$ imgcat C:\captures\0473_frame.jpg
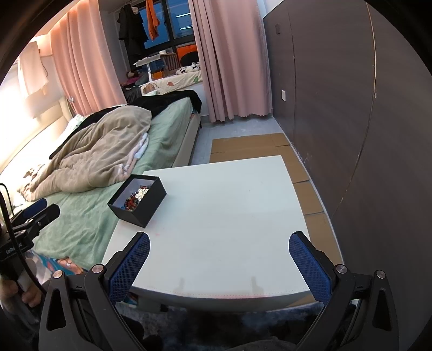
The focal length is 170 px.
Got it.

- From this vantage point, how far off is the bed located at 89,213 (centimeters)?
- 42.3 centimeters
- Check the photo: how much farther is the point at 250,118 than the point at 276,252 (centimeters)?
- 155.8 centimeters
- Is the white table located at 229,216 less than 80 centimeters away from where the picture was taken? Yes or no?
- yes
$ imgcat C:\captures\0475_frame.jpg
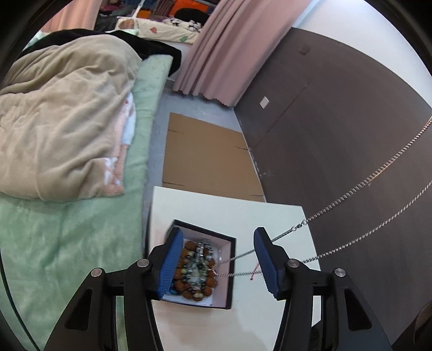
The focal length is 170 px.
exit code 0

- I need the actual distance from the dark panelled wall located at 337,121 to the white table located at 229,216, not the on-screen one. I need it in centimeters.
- 81.6 centimeters
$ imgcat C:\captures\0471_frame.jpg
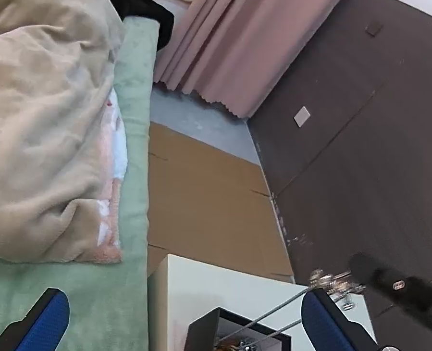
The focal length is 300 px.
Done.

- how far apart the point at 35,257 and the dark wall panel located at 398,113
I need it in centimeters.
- 119.5 centimeters
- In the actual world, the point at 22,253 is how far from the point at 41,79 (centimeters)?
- 24.2 centimeters
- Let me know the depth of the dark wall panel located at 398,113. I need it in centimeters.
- 97.4 centimeters
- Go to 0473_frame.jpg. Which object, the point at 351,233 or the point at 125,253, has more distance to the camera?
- the point at 351,233
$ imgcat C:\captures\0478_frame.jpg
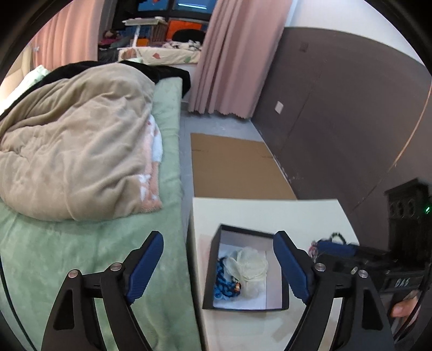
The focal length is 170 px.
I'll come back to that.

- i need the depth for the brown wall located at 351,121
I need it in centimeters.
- 61.7 centimeters
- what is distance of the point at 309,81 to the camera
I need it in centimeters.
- 86.9 centimeters
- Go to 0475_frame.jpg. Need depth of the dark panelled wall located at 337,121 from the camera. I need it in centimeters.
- 67.1 centimeters
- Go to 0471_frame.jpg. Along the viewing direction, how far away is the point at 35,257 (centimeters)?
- 23.9 centimeters
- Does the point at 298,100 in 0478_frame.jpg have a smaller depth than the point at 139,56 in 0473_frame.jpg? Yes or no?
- yes
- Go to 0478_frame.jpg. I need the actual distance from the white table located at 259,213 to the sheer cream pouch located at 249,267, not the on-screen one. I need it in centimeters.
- 13.1 centimeters
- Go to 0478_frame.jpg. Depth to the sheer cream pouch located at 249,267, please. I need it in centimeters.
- 22.7 centimeters
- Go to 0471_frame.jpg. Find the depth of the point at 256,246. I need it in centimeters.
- 117.5 centimeters
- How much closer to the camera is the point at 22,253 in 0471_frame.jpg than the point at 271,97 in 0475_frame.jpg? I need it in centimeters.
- 95.1 centimeters
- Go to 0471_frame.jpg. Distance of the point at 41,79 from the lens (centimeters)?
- 33.7 centimeters
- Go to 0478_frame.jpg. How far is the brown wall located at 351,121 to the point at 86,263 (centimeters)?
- 111.9 centimeters
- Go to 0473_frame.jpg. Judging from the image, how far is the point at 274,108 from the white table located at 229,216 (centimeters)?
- 168.5 centimeters
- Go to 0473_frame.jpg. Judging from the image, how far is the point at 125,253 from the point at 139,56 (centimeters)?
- 251.9 centimeters
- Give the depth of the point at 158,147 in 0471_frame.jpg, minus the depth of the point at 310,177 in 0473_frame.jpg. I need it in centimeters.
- 30.5 centimeters
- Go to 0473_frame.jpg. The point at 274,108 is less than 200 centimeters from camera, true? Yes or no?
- yes
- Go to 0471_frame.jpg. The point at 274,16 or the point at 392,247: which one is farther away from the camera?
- the point at 274,16
